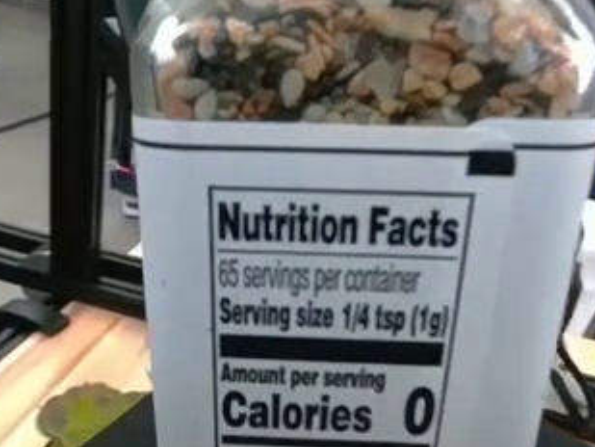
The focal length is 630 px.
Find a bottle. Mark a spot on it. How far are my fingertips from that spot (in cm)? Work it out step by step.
Where the fingertips would meet: at (327, 405), depth ≈ 10.9 cm
Bottle: at (372, 81), depth ≈ 5.4 cm
Forward = object depth - fingertip depth = 5.4 - 10.9 = -5.5 cm
Right of the fingertips ≈ -0.1 cm
Down from the fingertips ≈ -3.7 cm
Distance = √(forward² + right² + down²) = √((-5.5)² + (-0.1)² + (-3.7)²) = 6.6 cm
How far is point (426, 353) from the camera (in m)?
0.061
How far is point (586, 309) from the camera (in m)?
1.581
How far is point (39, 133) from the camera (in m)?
3.260
